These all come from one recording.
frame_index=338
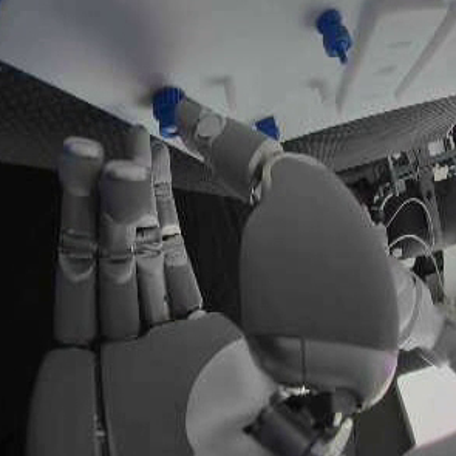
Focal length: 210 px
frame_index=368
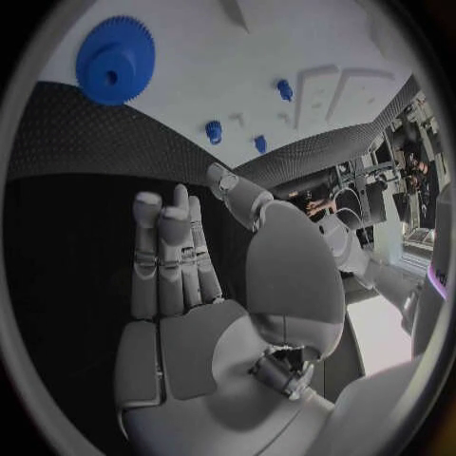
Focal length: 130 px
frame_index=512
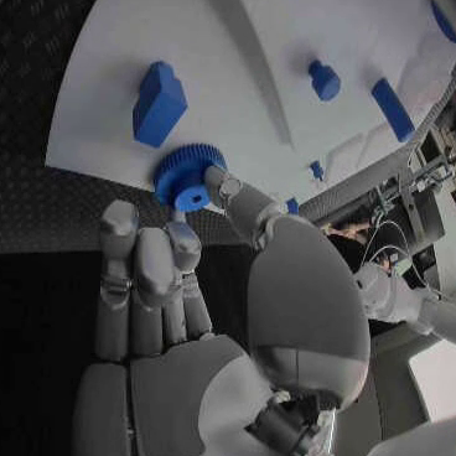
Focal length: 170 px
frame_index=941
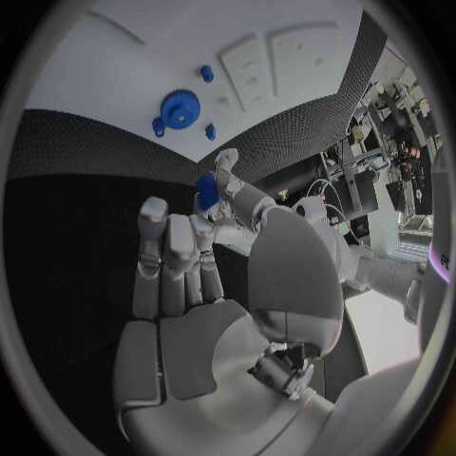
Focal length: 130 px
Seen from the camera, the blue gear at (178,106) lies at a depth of 140 mm.
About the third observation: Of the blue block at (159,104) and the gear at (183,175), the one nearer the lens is the blue block.
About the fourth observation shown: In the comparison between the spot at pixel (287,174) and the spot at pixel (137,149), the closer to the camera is the spot at pixel (137,149).
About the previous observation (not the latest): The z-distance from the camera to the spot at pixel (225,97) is 85 mm.
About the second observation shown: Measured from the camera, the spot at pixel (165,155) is 188 mm away.
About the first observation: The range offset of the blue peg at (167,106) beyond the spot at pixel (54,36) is 55 mm.
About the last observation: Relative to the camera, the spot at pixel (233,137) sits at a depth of 275 mm.
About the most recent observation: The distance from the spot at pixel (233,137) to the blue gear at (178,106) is 164 mm.
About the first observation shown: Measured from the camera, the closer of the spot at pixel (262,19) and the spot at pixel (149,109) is the spot at pixel (262,19).
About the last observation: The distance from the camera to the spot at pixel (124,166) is 220 mm.
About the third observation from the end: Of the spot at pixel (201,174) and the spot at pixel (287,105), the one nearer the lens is the spot at pixel (287,105).
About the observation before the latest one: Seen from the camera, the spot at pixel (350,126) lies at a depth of 140 mm.
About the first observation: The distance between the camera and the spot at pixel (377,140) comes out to 325 mm.
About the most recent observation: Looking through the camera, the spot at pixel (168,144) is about 221 mm away.
